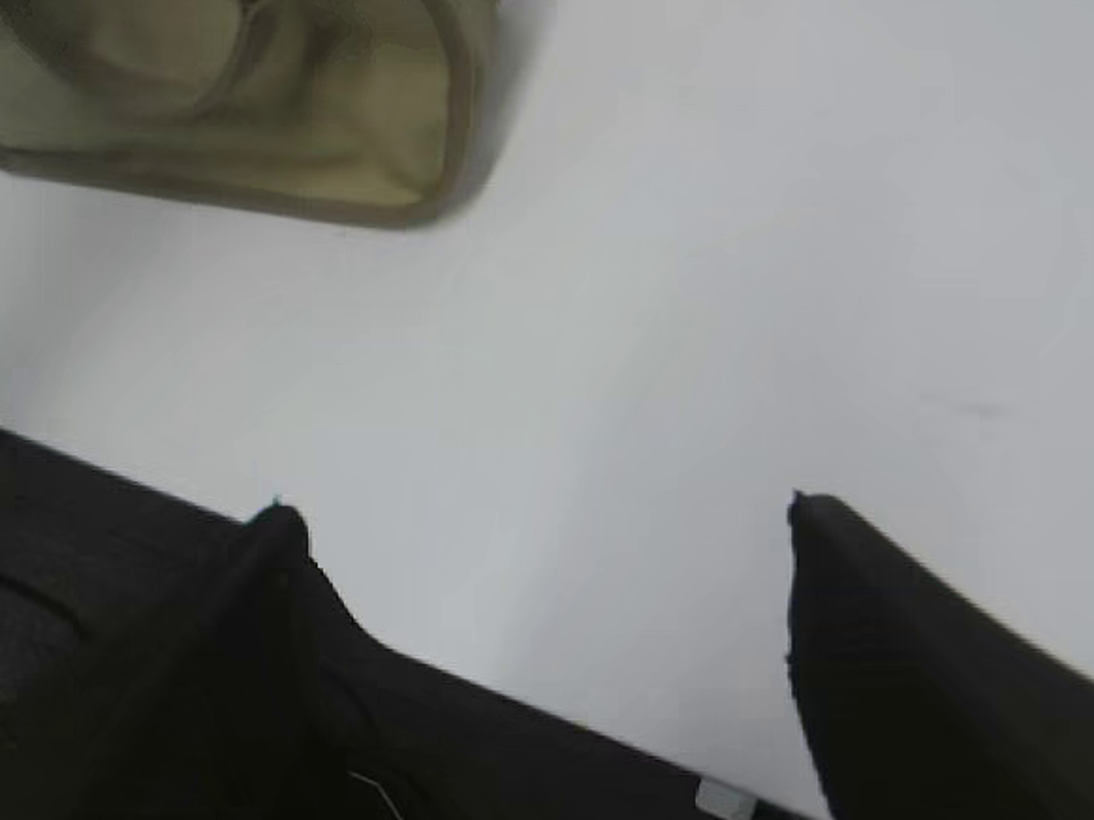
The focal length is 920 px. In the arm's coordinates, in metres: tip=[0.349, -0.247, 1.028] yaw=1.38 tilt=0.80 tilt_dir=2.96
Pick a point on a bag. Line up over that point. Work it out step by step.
Bag: at (241, 98)
Spot straight below the gripper: (553, 686)
Offset right in the picture ≈ -0.128 m
Offset up in the picture ≈ 0.236 m
Picture right, in the arm's axes = (cos(yaw), sin(yaw)) = (cos(1.38), sin(1.38)) = (0.190, 0.982)
Picture up, in the arm's axes = (-sin(yaw), cos(yaw)) = (-0.982, 0.190)
Move = offset right × picture right + offset up × picture up = -0.128 × (0.190, 0.982) + 0.236 × (-0.982, 0.190) = (-0.256, -0.081) m
Goal = tip + move = (0.349, -0.247) + (-0.256, -0.081) = (0.093, -0.328) m
Distance to move = √((-0.256)² + (-0.081)²) = 0.269 m
Already lined up (within 0.02 m)? 0.269 ≥ 0.02, so no
